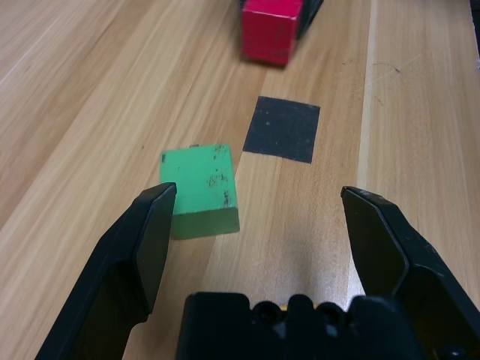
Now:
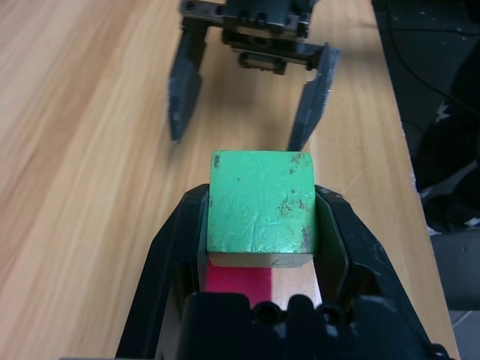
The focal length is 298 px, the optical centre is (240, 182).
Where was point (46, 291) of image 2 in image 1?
[114, 114]
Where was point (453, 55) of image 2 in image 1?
out of view
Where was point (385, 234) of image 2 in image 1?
[440, 104]
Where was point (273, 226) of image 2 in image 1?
moved
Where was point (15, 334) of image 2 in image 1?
[88, 139]
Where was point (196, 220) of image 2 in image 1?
on the gripper
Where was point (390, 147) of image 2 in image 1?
[457, 35]
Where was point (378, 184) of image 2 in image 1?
[438, 64]
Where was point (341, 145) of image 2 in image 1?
[402, 31]
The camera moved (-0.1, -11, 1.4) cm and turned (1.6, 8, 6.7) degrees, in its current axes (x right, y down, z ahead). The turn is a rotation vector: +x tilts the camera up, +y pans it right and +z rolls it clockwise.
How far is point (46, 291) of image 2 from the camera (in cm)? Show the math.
Match in image 1: (114, 114)
Lens distortion: small
Without the rotation = (114, 114) rotated by (-1.6, -8, -6.7) degrees = (55, 137)
Disparity in y = 137 − 291 = -154 px
Pixels from centre = 137 − 182 = -45 px
Depth = (focal length × move down − pixels from centre × move ahead) ÷ disparity = (298 × (-11) − (-45) × 1.4) ÷ (-154) = (-3278 − (-63)) ÷ (-154) = -3215 ÷ (-154) = 20.9 cm
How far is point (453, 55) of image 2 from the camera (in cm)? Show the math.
Match in image 1: out of view, so can't triangulate
Estimated depth ≈ 135.6 cm
